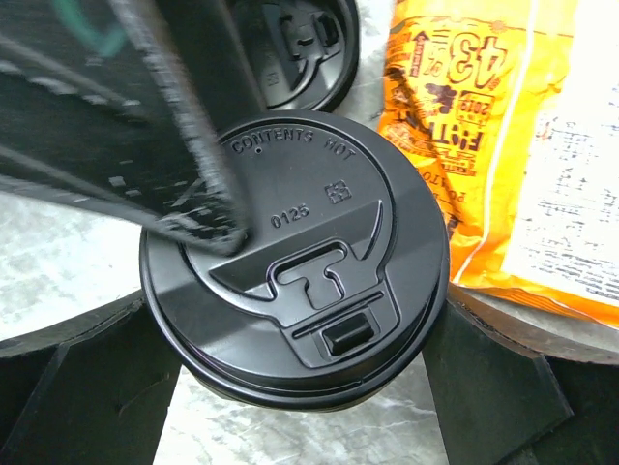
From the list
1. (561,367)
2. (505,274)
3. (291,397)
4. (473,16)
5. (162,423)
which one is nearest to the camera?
(561,367)

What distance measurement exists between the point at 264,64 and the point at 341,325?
0.535ft

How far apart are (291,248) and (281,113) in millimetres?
43

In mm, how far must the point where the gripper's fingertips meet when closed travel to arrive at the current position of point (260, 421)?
115

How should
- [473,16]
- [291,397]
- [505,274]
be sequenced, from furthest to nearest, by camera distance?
1. [505,274]
2. [473,16]
3. [291,397]

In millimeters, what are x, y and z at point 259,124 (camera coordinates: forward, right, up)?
(113, -17, 32)

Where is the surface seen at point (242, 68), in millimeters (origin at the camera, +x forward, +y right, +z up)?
(146, -29, 63)

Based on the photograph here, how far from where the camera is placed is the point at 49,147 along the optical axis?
0.254 ft

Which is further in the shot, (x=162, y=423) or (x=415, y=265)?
(x=162, y=423)

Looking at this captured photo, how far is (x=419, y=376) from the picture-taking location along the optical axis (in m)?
0.217

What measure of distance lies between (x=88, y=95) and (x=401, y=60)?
0.157m

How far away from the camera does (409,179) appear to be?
0.108 meters

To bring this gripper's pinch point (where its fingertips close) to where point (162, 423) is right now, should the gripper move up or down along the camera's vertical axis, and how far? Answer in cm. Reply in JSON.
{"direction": "down", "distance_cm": 4.2}

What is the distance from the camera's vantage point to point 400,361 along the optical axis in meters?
0.092

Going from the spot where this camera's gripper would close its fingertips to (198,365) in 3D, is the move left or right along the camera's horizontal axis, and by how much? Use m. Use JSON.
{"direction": "left", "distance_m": 0.023}

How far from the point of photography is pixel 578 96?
0.597 feet

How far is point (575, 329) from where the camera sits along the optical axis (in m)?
0.218

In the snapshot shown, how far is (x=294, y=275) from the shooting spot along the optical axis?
95 mm

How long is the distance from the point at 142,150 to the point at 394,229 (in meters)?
0.063

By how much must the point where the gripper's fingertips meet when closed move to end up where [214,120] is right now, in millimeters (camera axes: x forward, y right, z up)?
(3, -36, 63)

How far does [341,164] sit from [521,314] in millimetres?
170

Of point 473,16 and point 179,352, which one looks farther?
point 473,16

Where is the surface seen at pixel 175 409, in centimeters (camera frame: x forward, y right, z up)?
(21.6, -8.1, -10.2)

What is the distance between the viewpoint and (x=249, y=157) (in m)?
0.109

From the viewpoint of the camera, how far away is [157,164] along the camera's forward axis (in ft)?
0.269

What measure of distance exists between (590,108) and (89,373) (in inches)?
8.89
